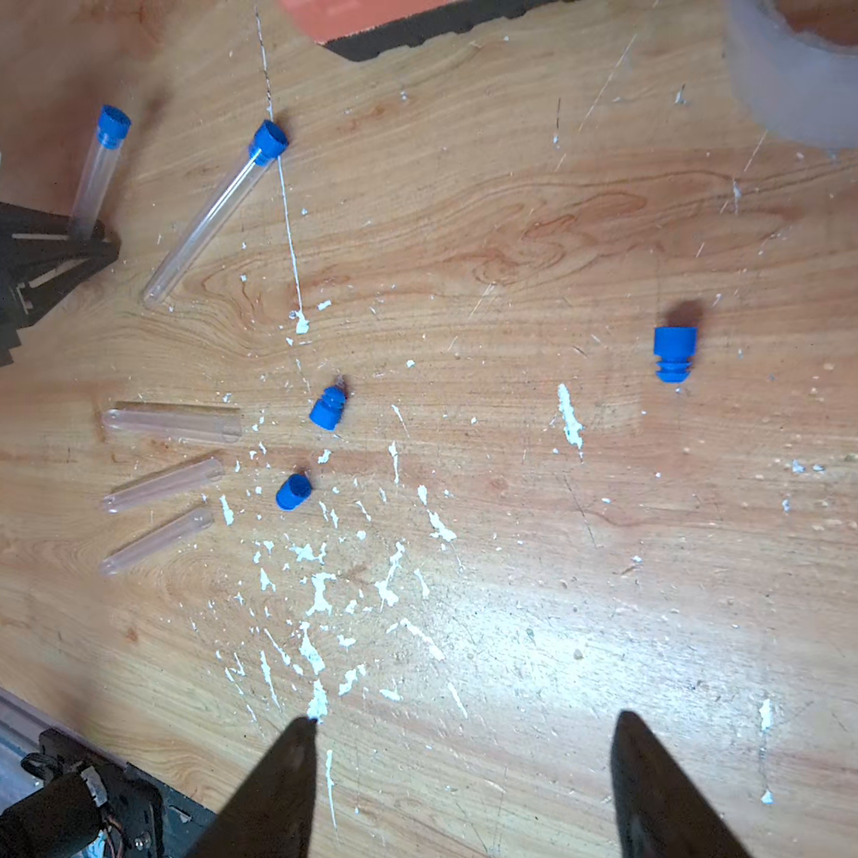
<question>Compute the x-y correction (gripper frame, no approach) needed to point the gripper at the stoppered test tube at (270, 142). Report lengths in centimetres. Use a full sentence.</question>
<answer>The sideways and vertical offset from the gripper's axis to the stoppered test tube at (270, 142) is 12 centimetres left and 10 centimetres up.</answer>
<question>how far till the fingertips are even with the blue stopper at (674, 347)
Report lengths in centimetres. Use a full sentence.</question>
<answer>The fingertips would draw level with the blue stopper at (674, 347) after a forward move of 14 centimetres.</answer>
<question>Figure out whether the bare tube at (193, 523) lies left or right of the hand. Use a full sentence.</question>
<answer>The side of the gripper that the bare tube at (193, 523) is on is the left.</answer>
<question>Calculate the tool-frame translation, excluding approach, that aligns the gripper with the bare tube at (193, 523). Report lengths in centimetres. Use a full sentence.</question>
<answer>To line the gripper up with the bare tube at (193, 523) in its own frame, it should move 20 centimetres left and 13 centimetres down.</answer>
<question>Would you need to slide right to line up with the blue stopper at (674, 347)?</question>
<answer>Yes.</answer>
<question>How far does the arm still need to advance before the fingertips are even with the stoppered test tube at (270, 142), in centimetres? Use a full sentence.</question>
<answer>The axial distance from the jaws to the stoppered test tube at (270, 142) is 28 centimetres.</answer>
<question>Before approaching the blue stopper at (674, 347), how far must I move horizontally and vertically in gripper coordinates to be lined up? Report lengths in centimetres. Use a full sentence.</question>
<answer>To line the gripper up with the blue stopper at (674, 347) in its own frame, it should move 8 centimetres right and 3 centimetres up.</answer>
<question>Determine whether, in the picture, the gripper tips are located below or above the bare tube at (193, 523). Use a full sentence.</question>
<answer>The gripper tips appear below the bare tube at (193, 523) in the picture.</answer>
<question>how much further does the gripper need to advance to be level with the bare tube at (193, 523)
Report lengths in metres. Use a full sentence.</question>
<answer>Only counting the approach direction, the bare tube at (193, 523) is forward of the fingertip plane by 0.25 metres.</answer>
